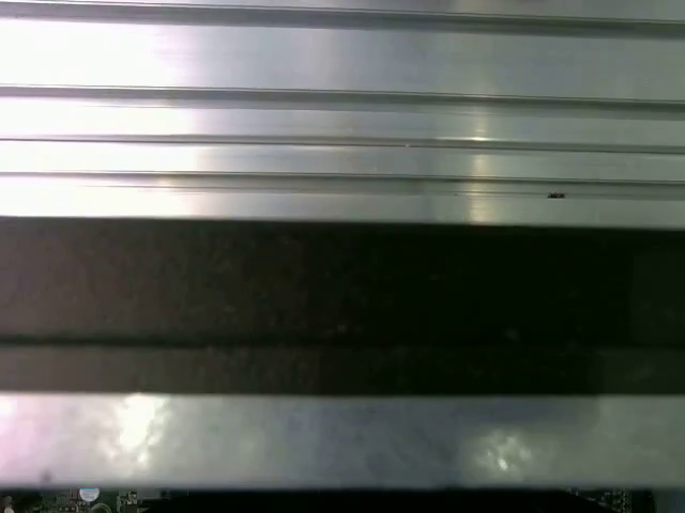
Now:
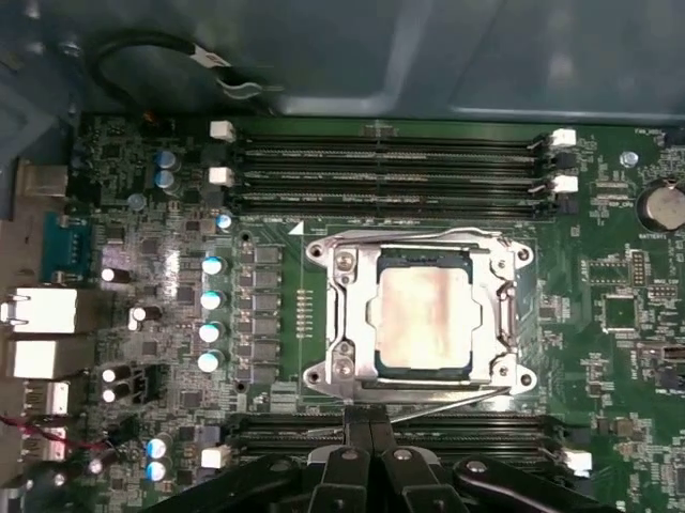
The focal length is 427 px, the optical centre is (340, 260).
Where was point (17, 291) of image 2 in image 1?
out of view
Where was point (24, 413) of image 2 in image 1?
out of view
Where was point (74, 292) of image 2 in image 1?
out of view
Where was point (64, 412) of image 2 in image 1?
out of view
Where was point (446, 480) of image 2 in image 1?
on the gripper
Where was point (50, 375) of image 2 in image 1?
out of view
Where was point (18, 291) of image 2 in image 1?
out of view
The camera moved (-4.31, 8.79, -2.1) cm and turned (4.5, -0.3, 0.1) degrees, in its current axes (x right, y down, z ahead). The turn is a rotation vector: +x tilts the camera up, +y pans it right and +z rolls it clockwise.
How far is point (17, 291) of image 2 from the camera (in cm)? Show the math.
In image 1: out of view, so can't triangulate
Depth ≈ 15.8 cm
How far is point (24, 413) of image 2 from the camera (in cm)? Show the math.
In image 1: out of view, so can't triangulate
Depth ≈ 16.7 cm
